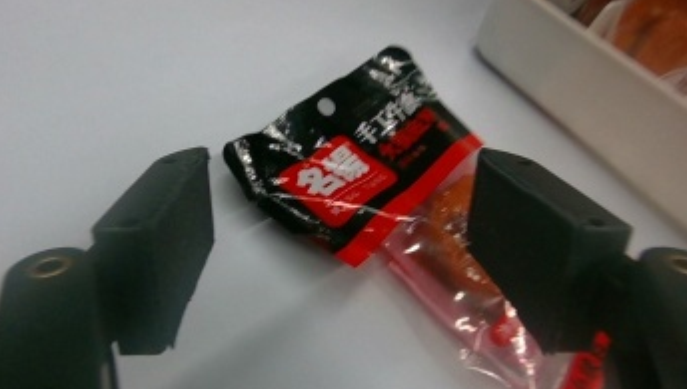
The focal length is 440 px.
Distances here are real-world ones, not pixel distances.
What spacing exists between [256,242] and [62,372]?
109mm

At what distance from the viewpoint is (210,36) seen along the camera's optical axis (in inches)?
8.57

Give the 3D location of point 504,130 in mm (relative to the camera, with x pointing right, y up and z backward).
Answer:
(87, 35, -243)

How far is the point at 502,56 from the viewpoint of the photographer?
0.261 metres

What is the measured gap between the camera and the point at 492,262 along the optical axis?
0.100 m

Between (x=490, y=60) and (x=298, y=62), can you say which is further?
(x=490, y=60)

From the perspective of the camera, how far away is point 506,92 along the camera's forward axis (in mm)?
265

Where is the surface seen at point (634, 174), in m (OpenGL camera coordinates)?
(0.151, 0.010, -0.234)

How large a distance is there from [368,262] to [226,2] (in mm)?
169

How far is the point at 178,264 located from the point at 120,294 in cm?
1.3

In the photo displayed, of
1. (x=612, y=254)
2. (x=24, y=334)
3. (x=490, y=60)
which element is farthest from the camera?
(x=490, y=60)

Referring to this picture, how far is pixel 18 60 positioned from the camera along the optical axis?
6.82 inches

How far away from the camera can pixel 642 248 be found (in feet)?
0.721

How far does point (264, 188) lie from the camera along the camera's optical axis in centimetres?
15.8

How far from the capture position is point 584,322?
0.081 m

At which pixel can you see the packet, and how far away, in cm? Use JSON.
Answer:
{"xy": [342, 170], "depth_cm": 17.4}

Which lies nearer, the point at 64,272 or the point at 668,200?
the point at 64,272

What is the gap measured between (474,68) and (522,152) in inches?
2.62
